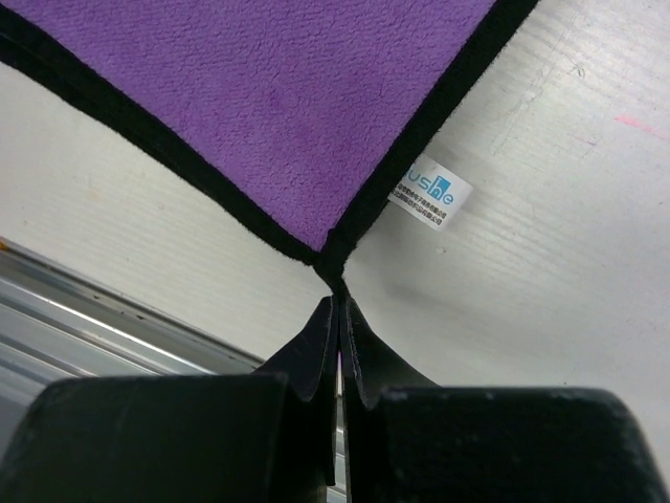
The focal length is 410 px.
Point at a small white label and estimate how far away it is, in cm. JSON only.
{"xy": [431, 193], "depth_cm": 16.9}
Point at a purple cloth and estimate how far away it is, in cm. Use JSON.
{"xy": [291, 94], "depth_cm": 15.5}
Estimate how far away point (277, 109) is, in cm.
15.9
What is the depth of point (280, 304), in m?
0.204
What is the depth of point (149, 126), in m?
0.172
